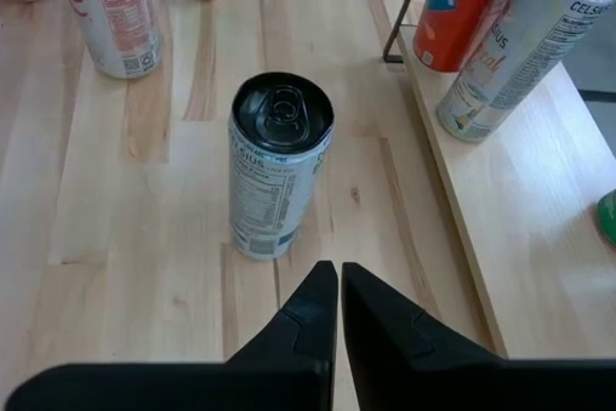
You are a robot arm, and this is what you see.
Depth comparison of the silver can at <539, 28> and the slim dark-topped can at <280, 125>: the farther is the silver can.
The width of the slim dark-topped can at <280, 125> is 5.2 cm.
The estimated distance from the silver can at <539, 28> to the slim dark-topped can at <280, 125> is 19.9 cm.
